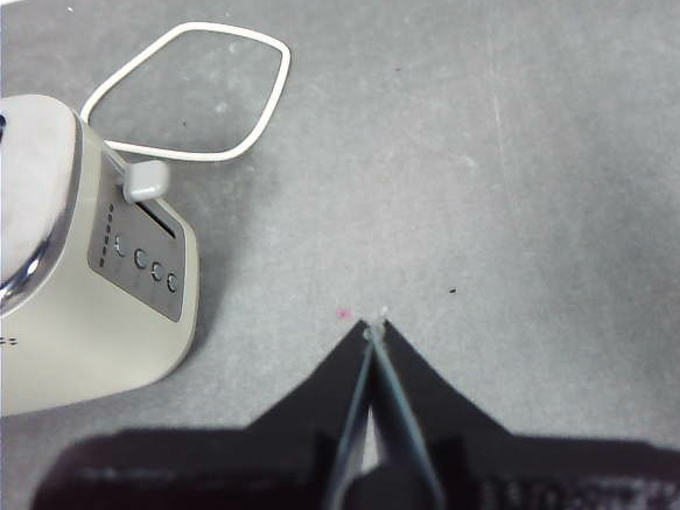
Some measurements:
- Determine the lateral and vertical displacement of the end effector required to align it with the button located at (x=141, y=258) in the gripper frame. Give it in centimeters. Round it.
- left by 16 centimeters, then down by 7 centimeters
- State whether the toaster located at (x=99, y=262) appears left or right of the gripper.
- left
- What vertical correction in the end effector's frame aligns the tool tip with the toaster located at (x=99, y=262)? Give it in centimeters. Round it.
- down by 6 centimeters
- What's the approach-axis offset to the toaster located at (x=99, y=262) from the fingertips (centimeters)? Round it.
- approximately 16 centimeters
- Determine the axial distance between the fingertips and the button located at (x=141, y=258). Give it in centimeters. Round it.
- approximately 20 centimeters
